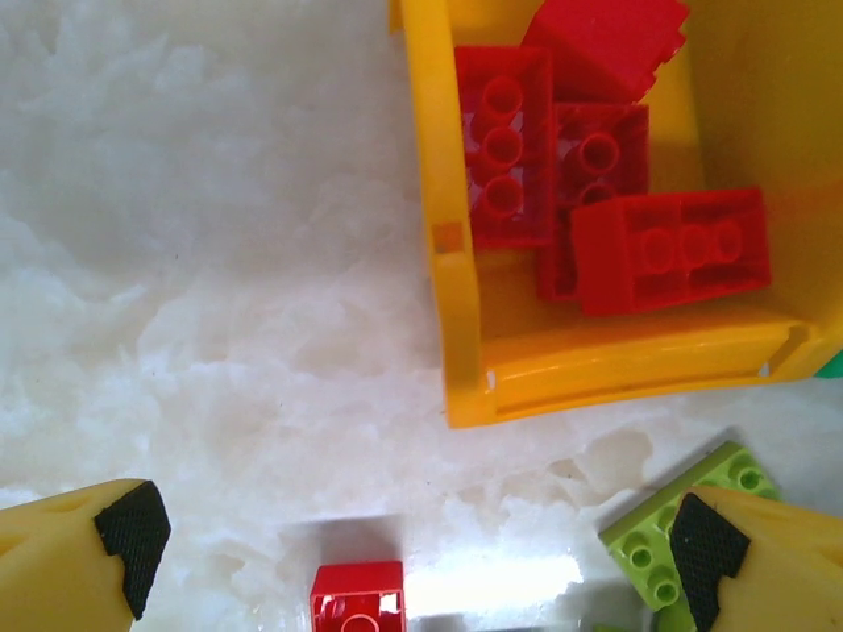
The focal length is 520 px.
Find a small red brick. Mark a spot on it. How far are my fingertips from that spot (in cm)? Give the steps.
Where the fingertips would meet: at (417, 509), depth ~ 9.4 cm
Small red brick: at (356, 599), depth ~ 17.5 cm
Ahead = object depth - fingertip depth = 17.5 - 9.4 = 8.1 cm
Right of the fingertips ~ -2.0 cm
Down from the fingertips ~ 6.1 cm
Straight-line distance = sqrt(ahead**2 + right**2 + down**2) = sqrt(8.1**2 + (-2.0)**2 + 6.1**2) = 10.3 cm
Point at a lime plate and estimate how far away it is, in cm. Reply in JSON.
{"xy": [647, 523], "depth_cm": 18.9}
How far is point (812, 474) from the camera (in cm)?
20.0
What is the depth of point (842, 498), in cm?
20.1
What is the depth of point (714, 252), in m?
0.156
